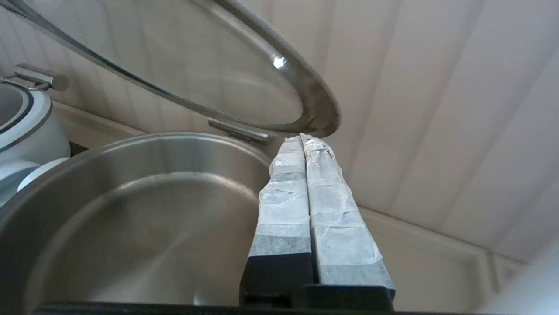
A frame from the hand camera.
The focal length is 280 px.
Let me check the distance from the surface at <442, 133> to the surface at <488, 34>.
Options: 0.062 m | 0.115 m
0.115 m
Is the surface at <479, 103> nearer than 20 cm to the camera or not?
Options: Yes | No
No
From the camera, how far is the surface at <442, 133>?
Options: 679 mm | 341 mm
341 mm
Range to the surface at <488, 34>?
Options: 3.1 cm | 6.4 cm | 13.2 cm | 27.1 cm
27.1 cm
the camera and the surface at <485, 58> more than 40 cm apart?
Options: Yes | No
No
